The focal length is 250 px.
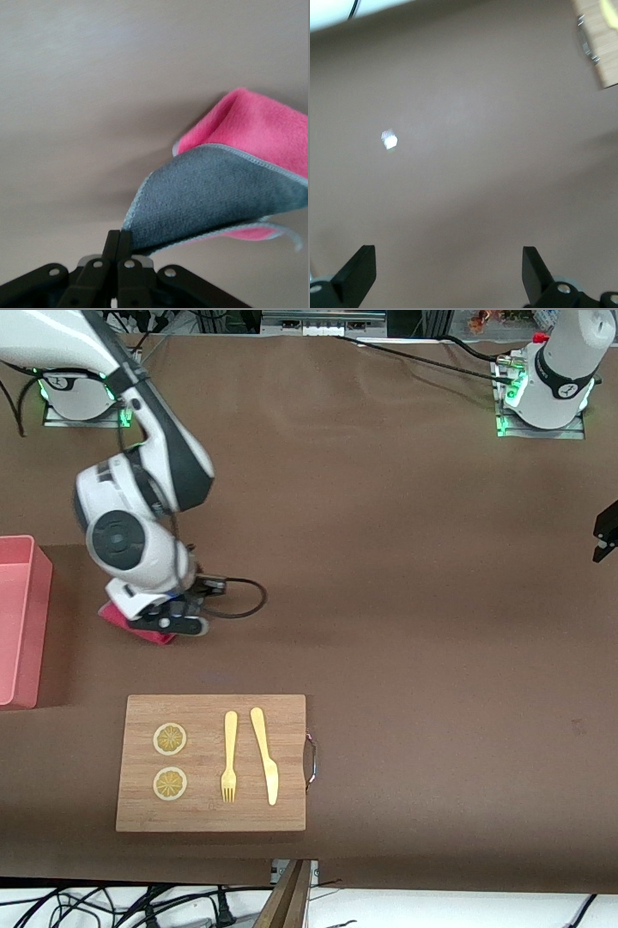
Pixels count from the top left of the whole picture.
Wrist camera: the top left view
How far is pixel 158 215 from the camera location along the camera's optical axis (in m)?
0.160

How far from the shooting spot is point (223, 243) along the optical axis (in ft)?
0.862

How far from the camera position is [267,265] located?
27.2 cm

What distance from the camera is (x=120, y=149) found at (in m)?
0.230

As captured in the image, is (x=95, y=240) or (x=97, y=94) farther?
(x=95, y=240)

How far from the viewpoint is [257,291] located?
0.283 metres

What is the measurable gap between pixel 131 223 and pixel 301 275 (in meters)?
0.229

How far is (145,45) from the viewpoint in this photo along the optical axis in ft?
0.664

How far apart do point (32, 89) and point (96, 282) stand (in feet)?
0.580

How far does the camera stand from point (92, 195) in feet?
0.800

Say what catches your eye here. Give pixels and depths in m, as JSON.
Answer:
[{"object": "cloth", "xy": [239, 186], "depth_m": 0.180}]

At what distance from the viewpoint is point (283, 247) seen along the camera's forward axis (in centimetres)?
26.5

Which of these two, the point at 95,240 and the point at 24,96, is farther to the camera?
the point at 95,240

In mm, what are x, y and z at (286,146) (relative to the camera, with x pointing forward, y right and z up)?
(202, 104, 6)

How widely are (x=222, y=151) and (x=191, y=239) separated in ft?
0.244

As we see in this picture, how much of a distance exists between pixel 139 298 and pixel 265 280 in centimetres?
24.6

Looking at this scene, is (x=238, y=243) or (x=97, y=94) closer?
(x=97, y=94)

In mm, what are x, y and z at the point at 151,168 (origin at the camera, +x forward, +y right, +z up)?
(236, -3, -14)
